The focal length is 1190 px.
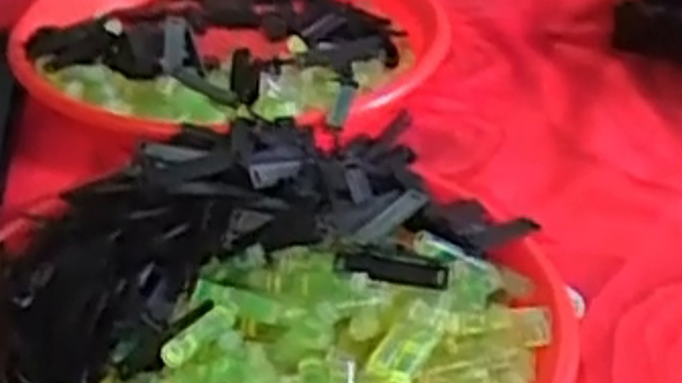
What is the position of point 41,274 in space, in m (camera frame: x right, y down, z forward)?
(-0.117, 0.032, 0.465)

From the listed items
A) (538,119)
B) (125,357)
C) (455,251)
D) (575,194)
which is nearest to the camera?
(125,357)

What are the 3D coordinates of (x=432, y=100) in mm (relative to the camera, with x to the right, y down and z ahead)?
(53, -52, 679)

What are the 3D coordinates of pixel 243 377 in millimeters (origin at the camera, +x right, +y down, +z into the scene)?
(-36, 70, 445)

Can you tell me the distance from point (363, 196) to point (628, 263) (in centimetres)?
13.7

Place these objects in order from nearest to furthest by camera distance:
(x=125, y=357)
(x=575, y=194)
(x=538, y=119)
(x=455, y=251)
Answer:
(x=125, y=357)
(x=455, y=251)
(x=575, y=194)
(x=538, y=119)

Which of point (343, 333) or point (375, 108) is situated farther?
point (375, 108)

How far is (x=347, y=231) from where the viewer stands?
0.50 meters

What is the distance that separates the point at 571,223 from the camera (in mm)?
578

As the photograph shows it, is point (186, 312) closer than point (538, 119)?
Yes

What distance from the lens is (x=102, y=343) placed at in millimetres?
446

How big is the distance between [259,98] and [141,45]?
81 millimetres

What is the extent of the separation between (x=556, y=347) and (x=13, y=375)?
20.9 centimetres

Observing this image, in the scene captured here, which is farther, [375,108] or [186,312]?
[375,108]

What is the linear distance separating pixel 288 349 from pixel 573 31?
36.7 centimetres

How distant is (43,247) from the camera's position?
48.4 cm

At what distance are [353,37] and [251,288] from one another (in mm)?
276

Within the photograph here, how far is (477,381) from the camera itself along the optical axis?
0.45 m

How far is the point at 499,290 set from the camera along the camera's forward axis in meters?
0.49

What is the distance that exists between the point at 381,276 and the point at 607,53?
0.991ft

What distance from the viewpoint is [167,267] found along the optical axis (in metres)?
0.48

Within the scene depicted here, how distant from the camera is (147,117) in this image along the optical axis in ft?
2.00

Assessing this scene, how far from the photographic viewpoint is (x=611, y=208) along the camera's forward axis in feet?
1.93
